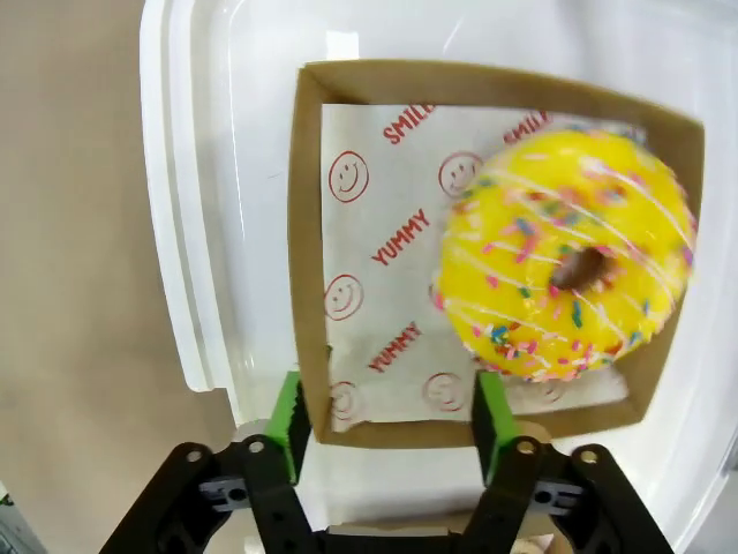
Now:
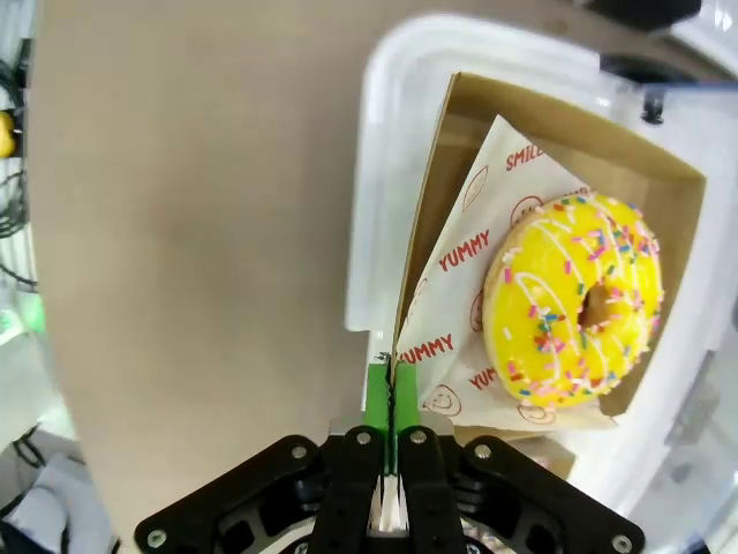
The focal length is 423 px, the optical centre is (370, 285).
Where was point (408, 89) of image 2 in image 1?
[204, 22]
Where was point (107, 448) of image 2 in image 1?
[43, 523]
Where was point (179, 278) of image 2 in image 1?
[33, 337]
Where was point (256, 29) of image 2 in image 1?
[52, 21]
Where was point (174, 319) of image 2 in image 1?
[43, 384]
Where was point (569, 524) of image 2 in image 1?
on the gripper
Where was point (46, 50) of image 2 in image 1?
out of view
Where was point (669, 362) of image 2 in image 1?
[718, 363]
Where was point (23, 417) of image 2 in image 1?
out of view
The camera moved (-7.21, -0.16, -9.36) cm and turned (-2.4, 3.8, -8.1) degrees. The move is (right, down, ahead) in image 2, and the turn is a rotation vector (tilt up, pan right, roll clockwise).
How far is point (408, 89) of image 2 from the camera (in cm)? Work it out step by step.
Match in image 1: (204, 22)
Lens distortion: too large to triangulate
Depth ≈ 20.6 cm
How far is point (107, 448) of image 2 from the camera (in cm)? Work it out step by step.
Match in image 1: (43, 523)
Lens distortion: too large to triangulate
Depth ≈ 31.4 cm
